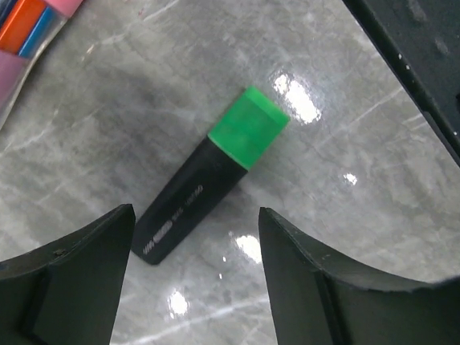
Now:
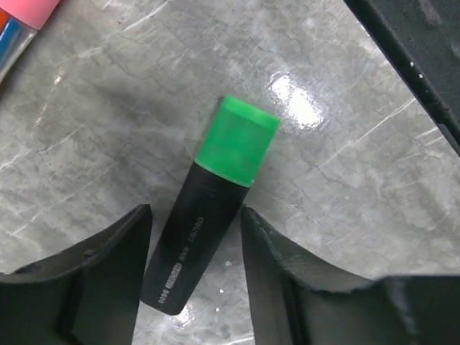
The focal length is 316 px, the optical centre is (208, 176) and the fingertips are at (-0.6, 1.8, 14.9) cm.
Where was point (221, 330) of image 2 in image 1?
[223, 295]
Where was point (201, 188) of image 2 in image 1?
[210, 162]
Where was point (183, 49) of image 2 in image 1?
[196, 38]
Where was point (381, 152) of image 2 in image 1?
[371, 136]
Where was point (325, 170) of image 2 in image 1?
[320, 150]
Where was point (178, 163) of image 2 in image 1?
[189, 141]
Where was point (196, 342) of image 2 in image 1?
[200, 306]
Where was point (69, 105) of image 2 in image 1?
[92, 86]
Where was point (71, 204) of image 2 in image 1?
[91, 176]
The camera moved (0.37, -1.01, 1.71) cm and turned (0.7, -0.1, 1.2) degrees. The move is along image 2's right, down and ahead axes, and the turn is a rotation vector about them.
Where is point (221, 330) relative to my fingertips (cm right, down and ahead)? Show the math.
In image 1: (223, 295)
Lens distortion: small
Without the rotation = (223, 295) rotated by (-0.7, 0.1, -1.2) degrees = (226, 299)
Disparity in y = 299 − 330 = -31 px
Pixels from centre = 299 − 176 = 123 px
Depth = (focal length × move down − pixels from centre × move ahead) / disparity = (316 × (-1.01) − 123 × 1.71) / (-31) = (-319.16 − 210.33) / (-31) = -529.49 / (-31) = 17.1 cm
Right of the camera = (x − centre x) × depth / focal length = (221 − 208) × 17.1 / 316 = 0.7 cm
Down from the camera = (y − centre y) × depth / focal length = (330 − 176) × 17.1 / 316 = 8.3 cm
From the fingertips = (right, down, depth) − fingertips = (0.7, 8.3, 17.1) − (-0.6, 1.8, 14.9) = (1.3, 6.5, 2.2) cm
Is that point where the fingertips would close? no
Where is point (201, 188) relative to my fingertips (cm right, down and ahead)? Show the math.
In image 1: (210, 162)
Lens distortion: small
Without the rotation = (210, 162) rotated by (-0.7, 0.1, -1.2) degrees = (210, 166)
Disparity in y = 166 − 188 = -22 px
Pixels from centre = 166 − 176 = -10 px
Depth = (focal length × move down − pixels from centre × move ahead) / disparity = (316 × (-1.01) − (-10) × 1.71) / (-22) = (-319.16 − (-17.1)) / (-22) = -302.06 / (-22) = 13.7 cm
Right of the camera = (x − centre x) × depth / focal length = (201 − 208) × 13.7 / 316 = -0.3 cm
Down from the camera = (y − centre y) × depth / focal length = (188 − 176) × 13.7 / 316 = 0.5 cm
From the fingertips = (right, down, depth) − fingertips = (-0.3, 0.5, 13.7) − (-0.6, 1.8, 14.9) = (0.3, -1.3, -1.2) cm
Is that point where the fingertips would close? maybe
